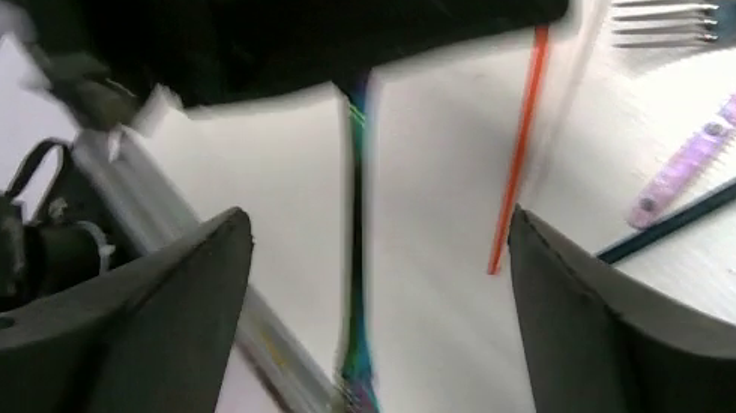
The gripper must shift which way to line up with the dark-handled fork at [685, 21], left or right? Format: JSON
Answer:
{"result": "right"}
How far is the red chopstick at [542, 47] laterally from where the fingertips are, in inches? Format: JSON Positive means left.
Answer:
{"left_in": -3}
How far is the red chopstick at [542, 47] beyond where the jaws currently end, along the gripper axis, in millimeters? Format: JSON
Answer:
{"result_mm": 173}
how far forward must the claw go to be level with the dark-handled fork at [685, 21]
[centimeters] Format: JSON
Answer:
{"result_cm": 16}
